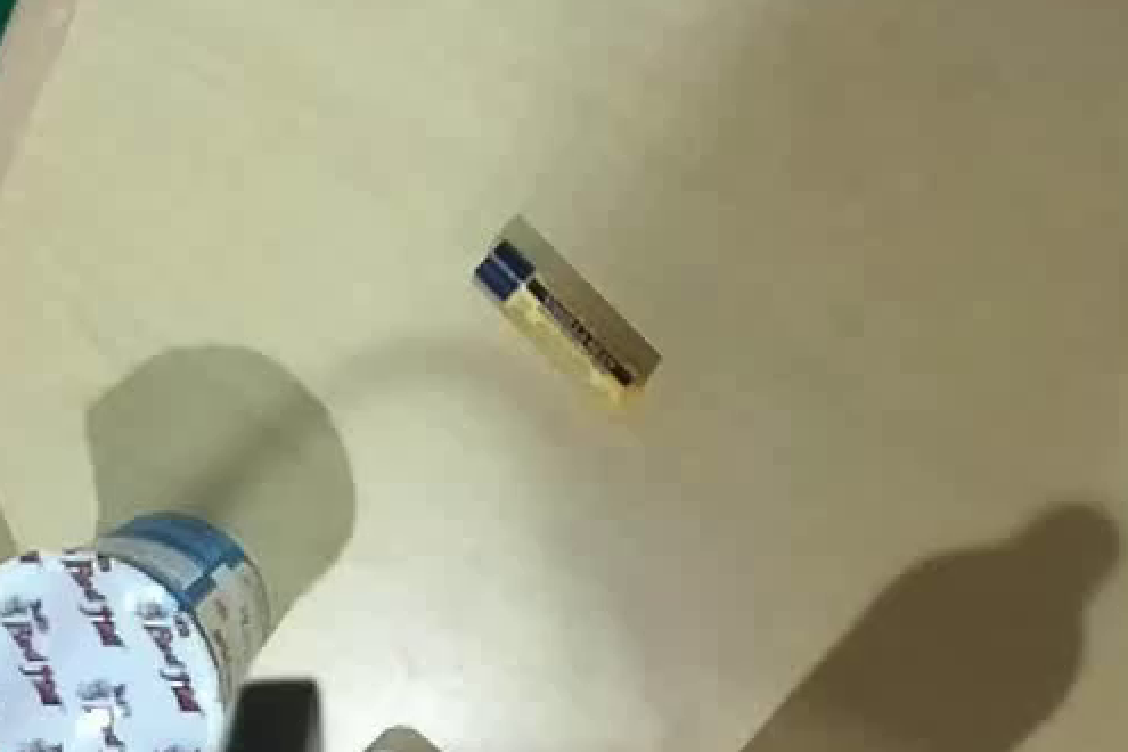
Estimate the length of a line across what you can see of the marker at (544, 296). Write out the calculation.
Actual size ~ 6.8 cm
Edge pixels: (492, 245), (639, 391)
Apparent size = sqrt((639 - 492)**2 + (391 - 245)**2) = 207 px
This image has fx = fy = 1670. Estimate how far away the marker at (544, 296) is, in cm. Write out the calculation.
Distance = focal length * actual size / apparent size = 1670 * 6.8 / 207 = 54.9 cm
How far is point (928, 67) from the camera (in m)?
0.510
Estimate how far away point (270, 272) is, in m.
0.577
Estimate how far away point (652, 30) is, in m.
0.523
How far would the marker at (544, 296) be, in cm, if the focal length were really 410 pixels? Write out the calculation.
Distance = focal length * actual size / apparent size = 410 * 6.8 / 207 = 13.5 cm
